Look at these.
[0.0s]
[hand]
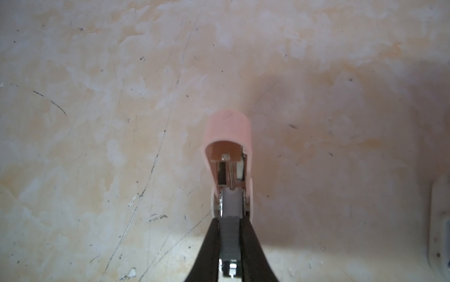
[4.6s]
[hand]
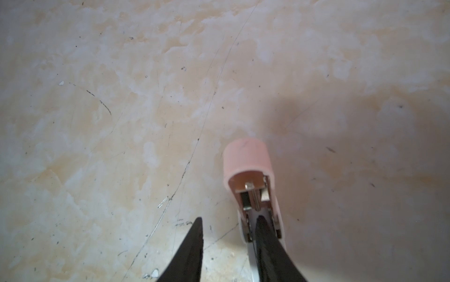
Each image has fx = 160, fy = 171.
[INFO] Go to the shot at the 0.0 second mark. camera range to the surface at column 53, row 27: 16.5 cm
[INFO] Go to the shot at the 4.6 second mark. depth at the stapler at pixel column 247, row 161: 6.4 cm
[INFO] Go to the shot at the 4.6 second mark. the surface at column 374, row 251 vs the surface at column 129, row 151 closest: the surface at column 374, row 251
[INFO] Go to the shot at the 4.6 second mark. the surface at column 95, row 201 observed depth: 15.3 cm
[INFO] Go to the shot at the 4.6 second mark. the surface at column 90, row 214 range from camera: 15.2 cm
